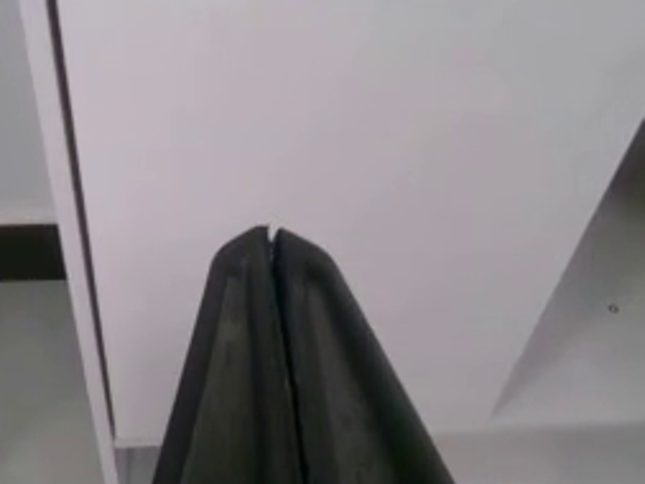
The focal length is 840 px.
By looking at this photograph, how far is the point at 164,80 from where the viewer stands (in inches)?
12.89

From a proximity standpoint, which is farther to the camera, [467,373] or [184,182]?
[467,373]

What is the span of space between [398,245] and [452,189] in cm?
4.0

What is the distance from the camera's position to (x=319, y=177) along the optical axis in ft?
1.238

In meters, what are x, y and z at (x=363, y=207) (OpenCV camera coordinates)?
(0.017, -0.015, 0.395)

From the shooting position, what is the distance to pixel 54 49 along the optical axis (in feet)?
1.021

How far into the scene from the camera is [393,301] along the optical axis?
44.7 cm

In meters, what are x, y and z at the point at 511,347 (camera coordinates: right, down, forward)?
(0.106, 0.062, 0.493)

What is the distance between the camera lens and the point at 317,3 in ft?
1.039

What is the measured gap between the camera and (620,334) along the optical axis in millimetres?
603

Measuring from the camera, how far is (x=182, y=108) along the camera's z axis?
1.107ft

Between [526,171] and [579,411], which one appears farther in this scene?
[579,411]

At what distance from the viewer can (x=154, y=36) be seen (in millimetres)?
313

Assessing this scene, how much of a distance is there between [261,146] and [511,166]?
0.116 metres

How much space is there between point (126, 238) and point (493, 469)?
37.2 centimetres

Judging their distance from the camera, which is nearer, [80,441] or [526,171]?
[526,171]

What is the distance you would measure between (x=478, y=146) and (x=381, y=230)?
6.0cm

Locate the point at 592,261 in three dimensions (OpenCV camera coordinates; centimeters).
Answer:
(19.5, 1.6, 64.4)

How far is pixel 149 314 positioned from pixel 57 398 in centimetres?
28.8

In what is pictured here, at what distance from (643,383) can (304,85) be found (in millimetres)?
361

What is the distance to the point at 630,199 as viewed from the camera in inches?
27.10
